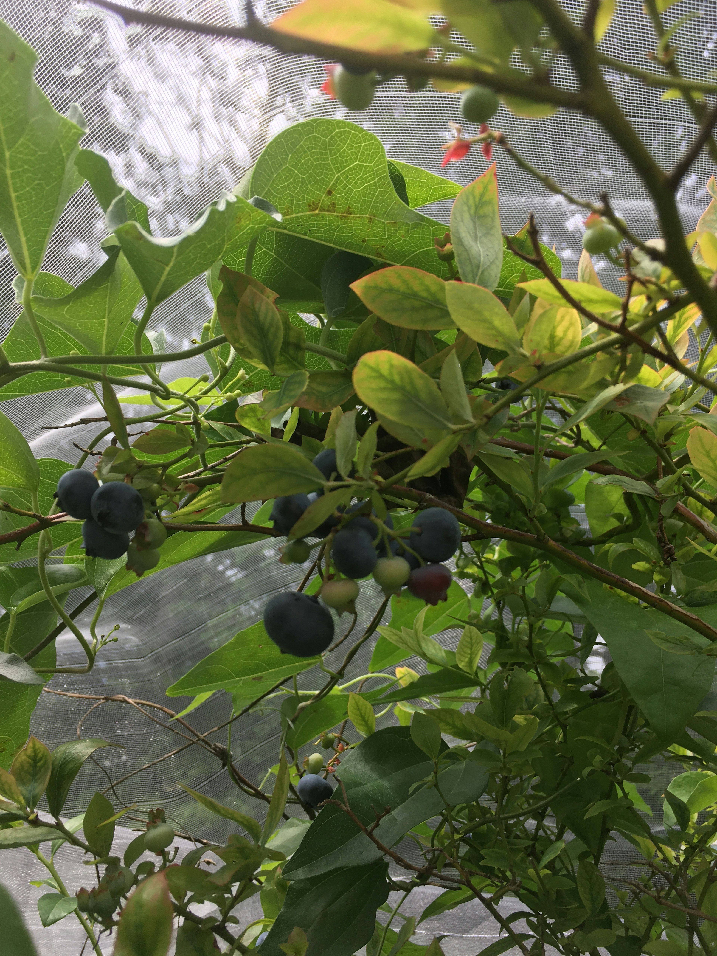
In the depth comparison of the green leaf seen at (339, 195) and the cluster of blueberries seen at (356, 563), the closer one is the cluster of blueberries.
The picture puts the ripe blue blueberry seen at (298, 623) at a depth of 0.22 m.
